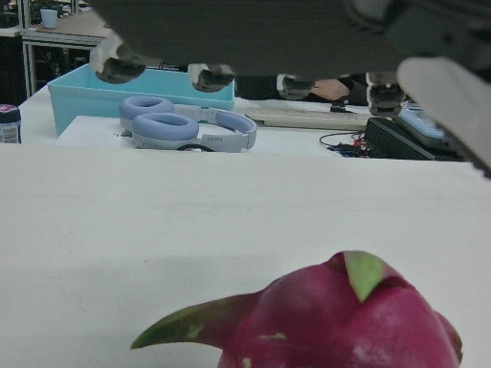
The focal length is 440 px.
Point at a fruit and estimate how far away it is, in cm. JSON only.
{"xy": [329, 342], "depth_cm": 14.7}
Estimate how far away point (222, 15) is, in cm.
8.3
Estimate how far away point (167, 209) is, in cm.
42.9
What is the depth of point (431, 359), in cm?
14.7
